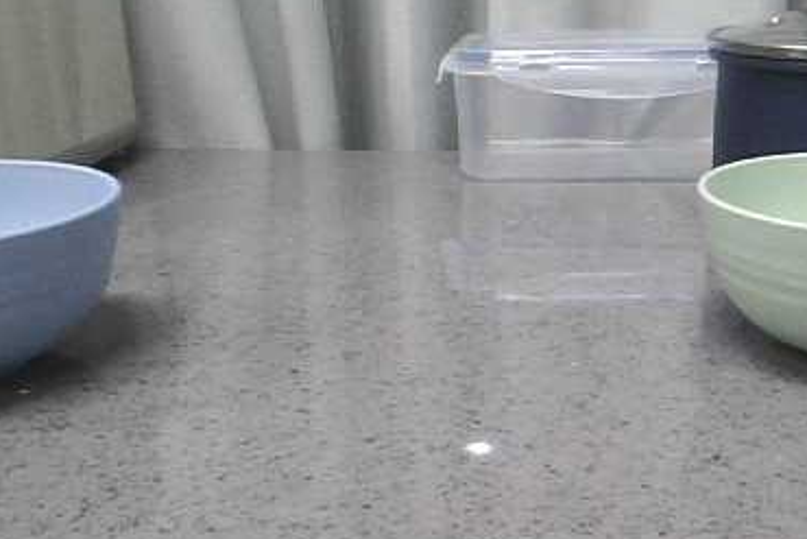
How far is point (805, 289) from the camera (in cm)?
33.1
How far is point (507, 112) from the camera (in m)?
0.75
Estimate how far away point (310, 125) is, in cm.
75.4
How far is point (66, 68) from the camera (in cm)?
58.4
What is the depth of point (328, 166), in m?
0.76
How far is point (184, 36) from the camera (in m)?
0.72
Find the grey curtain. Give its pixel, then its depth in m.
(230, 5), 0.721 m
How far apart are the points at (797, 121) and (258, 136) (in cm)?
41.5
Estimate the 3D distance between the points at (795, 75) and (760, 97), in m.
0.02
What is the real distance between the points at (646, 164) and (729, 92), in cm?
26.9
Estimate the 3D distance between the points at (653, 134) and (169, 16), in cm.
33.9
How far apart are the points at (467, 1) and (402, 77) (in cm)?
10.4
